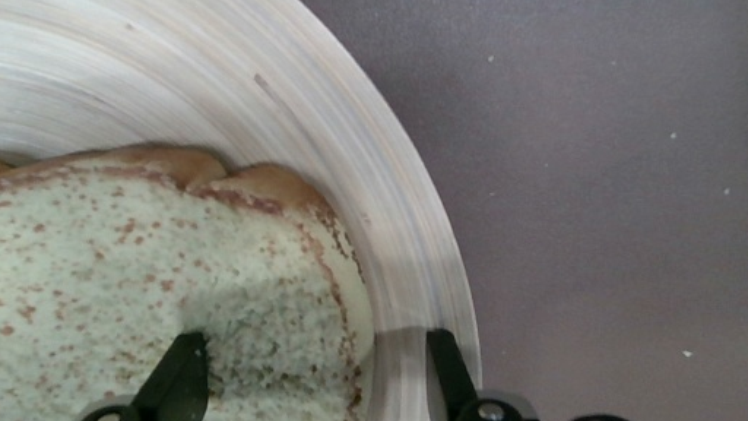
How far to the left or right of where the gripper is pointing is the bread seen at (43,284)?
7.4 cm left.
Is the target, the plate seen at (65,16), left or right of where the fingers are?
Left.
